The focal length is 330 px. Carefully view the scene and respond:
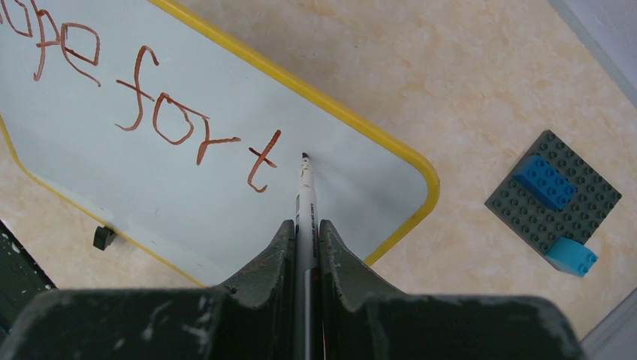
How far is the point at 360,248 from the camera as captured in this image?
218 mm

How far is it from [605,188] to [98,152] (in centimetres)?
56.5

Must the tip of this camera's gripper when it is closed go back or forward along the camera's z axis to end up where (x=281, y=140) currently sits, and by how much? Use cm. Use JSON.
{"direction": "forward", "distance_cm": 4.2}

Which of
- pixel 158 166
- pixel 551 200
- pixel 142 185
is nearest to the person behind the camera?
pixel 158 166

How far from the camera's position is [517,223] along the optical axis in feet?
1.302

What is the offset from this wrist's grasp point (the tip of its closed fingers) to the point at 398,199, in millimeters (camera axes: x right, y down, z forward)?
(49, -11, 34)

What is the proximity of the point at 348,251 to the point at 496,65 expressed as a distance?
42.1 centimetres

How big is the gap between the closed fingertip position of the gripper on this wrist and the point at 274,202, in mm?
81

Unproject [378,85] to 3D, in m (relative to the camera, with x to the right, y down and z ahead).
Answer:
(0.074, -0.121, 0.406)

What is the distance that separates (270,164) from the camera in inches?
8.07

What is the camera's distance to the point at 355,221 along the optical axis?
206mm

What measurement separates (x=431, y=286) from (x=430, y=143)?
0.177 m

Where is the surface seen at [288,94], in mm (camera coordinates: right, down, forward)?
(-16, -46, 171)

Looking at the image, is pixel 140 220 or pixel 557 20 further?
pixel 557 20

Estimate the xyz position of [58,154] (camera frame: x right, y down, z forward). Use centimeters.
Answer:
(-24.2, -2.6, 29.8)

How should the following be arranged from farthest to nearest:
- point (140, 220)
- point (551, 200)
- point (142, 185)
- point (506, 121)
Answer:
point (506, 121) > point (551, 200) > point (140, 220) > point (142, 185)

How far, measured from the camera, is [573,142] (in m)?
0.418

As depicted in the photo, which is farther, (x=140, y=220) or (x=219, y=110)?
(x=140, y=220)

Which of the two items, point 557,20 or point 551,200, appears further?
point 557,20

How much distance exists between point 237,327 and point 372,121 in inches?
15.35

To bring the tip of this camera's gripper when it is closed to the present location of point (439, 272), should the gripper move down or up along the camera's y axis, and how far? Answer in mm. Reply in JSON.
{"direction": "down", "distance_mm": 91}

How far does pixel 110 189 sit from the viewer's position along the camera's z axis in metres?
0.302

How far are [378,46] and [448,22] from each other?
97mm

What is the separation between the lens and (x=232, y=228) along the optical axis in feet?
0.871

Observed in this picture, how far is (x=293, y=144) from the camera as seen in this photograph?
189mm

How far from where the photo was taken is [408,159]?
0.166 meters

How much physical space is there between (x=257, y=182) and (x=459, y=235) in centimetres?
29.1
